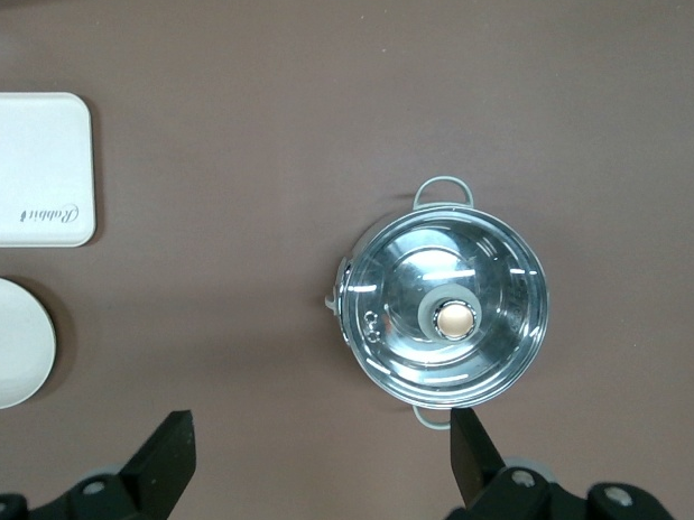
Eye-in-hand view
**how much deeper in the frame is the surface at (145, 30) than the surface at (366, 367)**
10 centimeters.

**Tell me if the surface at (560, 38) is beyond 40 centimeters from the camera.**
Yes.

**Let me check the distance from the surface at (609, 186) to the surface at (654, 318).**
21 centimeters.

